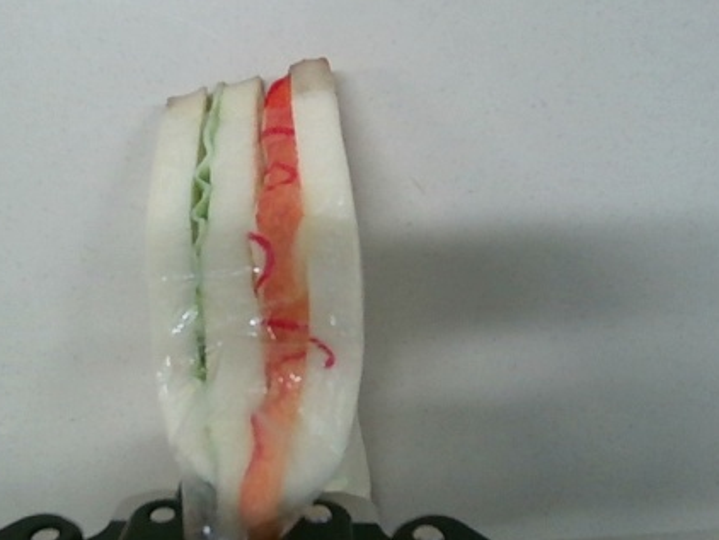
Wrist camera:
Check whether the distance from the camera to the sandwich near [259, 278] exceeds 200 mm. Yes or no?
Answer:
no
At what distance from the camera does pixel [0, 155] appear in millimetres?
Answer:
188
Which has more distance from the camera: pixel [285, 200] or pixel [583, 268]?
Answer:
pixel [583, 268]
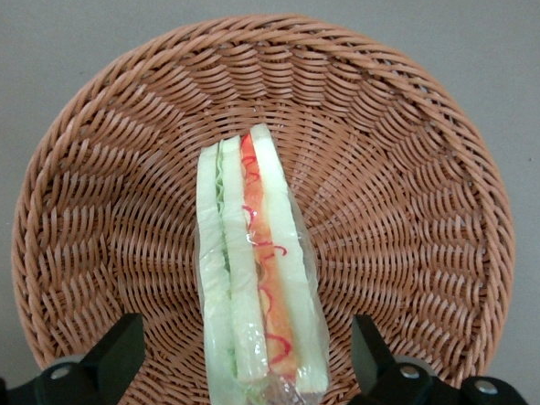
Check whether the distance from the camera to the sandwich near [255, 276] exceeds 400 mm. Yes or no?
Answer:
no
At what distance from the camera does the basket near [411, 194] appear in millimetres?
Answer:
242
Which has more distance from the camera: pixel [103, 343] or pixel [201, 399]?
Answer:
pixel [201, 399]
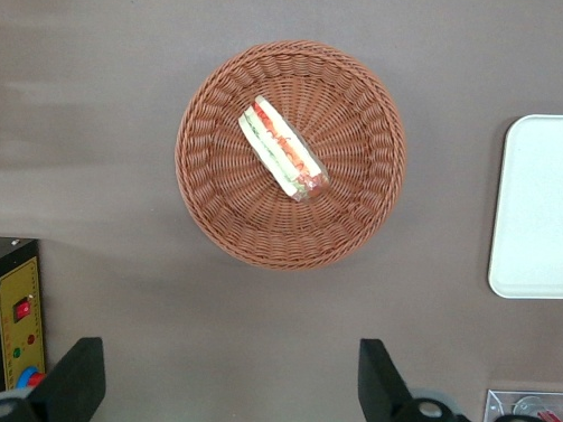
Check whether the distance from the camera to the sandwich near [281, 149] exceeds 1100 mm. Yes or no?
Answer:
no
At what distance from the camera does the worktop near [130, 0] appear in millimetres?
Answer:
560
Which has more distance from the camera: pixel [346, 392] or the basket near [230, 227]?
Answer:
pixel [346, 392]
